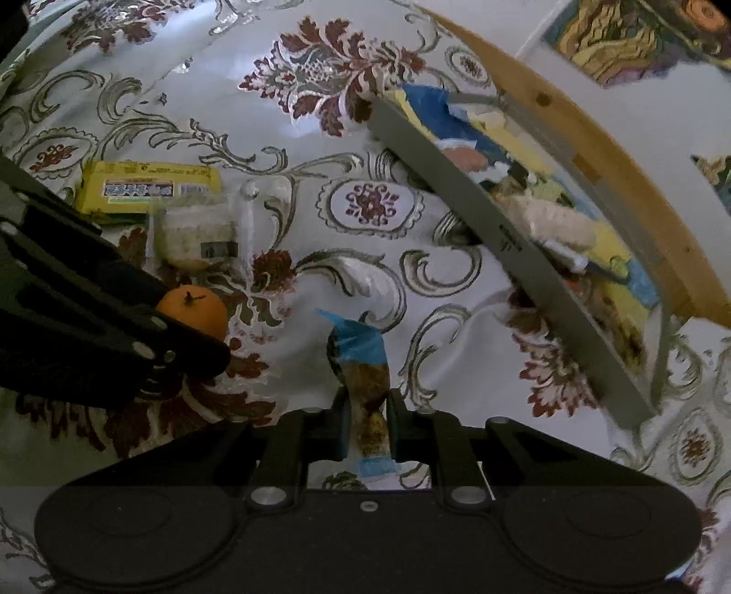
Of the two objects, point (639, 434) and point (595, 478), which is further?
point (639, 434)

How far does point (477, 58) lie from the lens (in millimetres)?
351

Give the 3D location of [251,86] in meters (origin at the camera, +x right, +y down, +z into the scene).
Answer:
(-0.111, -0.214, 0.252)

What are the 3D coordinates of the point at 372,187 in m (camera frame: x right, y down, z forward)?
(0.002, -0.095, 0.243)

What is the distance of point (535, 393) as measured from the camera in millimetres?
207

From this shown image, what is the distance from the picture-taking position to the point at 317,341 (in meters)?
0.207

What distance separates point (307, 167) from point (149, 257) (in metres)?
0.159

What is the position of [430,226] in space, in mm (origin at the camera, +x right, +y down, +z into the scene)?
(49, -70, 262)

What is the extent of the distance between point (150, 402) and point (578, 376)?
0.889 ft

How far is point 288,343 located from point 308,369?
0.064 feet

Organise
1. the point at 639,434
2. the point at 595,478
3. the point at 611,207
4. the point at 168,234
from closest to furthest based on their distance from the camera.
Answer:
the point at 595,478 → the point at 168,234 → the point at 639,434 → the point at 611,207

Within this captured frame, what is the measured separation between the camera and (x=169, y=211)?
0.174 m

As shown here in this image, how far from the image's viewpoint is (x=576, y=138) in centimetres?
35.6

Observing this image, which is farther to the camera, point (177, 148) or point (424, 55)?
point (424, 55)

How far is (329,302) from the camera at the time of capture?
0.705ft

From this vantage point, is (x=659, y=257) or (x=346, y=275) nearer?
(x=346, y=275)

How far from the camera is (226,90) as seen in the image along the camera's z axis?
0.790 feet

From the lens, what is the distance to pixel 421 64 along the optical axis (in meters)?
0.308

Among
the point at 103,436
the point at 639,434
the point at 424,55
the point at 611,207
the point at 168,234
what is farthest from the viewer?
the point at 611,207

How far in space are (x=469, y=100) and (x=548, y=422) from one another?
14.35 inches

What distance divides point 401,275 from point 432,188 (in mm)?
97

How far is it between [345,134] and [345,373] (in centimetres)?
25.6

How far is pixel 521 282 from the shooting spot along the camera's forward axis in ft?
0.783
